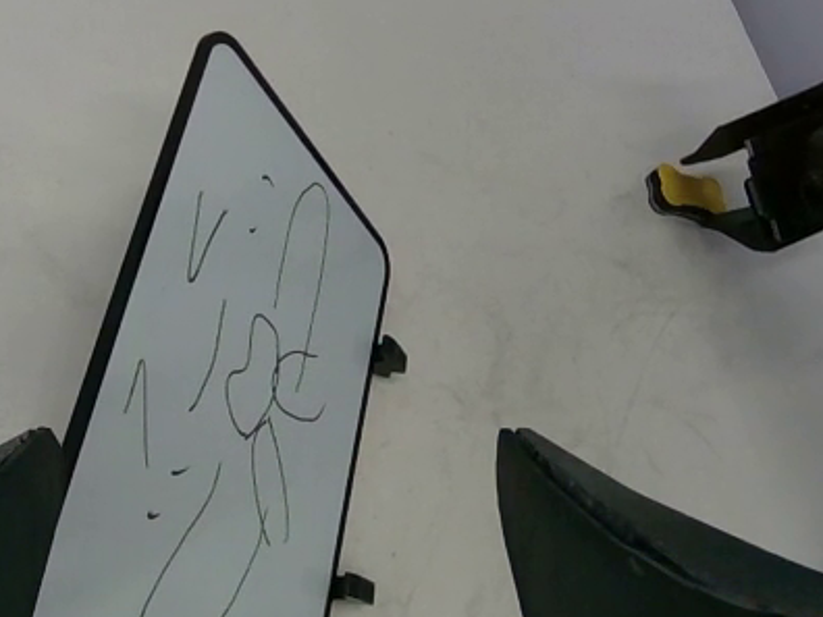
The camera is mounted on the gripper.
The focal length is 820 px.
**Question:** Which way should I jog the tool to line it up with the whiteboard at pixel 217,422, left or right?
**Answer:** left

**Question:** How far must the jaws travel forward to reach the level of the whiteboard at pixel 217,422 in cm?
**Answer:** 12.5 centimetres

